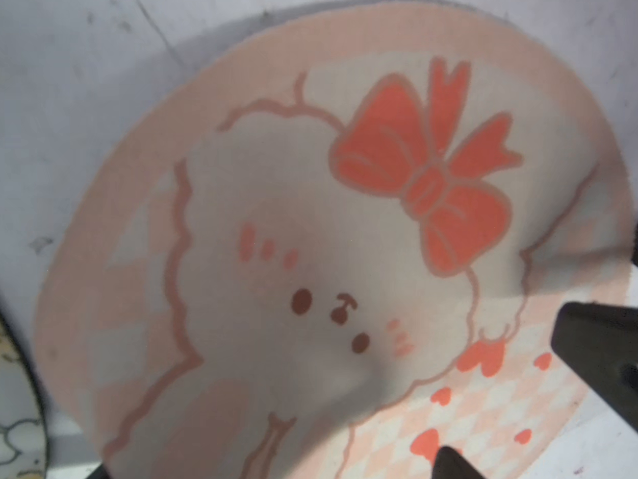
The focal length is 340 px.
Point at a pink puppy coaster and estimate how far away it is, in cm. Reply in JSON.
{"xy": [337, 234], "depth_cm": 8.0}
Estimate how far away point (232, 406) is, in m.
0.085
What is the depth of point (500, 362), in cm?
11.0
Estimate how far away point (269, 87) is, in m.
0.067
